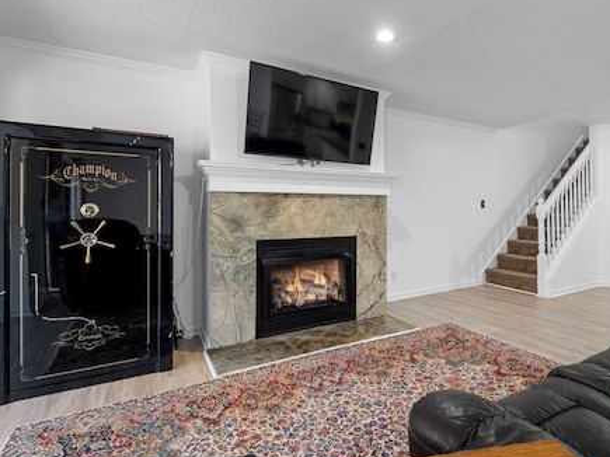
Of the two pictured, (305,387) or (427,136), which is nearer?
(305,387)

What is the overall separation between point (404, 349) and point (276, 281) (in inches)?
51.2

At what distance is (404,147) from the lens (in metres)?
4.47

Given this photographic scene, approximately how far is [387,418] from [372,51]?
8.47 ft

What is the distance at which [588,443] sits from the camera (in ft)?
3.44

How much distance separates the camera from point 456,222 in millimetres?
4902

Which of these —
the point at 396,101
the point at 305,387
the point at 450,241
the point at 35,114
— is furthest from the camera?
the point at 450,241

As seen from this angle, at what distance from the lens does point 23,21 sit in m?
2.71

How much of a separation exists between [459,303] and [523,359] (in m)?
1.64

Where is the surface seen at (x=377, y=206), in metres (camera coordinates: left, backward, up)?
(-0.80, -3.83, 0.24)

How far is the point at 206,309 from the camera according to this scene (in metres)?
3.38

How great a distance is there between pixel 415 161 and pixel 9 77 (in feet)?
12.9

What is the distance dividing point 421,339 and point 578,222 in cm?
349

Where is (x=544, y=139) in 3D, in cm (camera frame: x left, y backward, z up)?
(-405, -555, 150)

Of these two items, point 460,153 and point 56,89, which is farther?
point 460,153

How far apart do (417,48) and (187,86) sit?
2.09 metres

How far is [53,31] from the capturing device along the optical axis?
282 centimetres

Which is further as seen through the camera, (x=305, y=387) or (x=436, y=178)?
(x=436, y=178)

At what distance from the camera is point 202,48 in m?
2.93

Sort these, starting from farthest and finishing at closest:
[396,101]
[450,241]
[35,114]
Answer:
[450,241] → [396,101] → [35,114]

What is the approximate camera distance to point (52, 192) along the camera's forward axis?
258 centimetres

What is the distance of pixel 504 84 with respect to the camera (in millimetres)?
3352

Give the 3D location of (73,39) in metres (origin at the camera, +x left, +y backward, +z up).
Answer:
(1.68, -2.94, 1.41)
